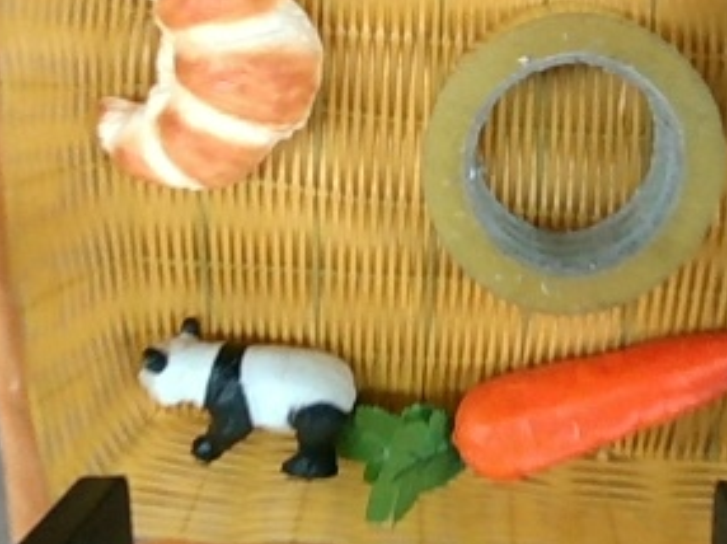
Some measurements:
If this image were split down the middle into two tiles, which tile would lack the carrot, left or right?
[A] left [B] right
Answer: A
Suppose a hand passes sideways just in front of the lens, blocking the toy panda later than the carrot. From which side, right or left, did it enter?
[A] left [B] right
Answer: B
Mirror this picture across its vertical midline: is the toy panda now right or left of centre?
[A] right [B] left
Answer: A
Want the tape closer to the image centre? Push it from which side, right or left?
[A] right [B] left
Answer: A
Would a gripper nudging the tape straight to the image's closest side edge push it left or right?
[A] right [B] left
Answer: A
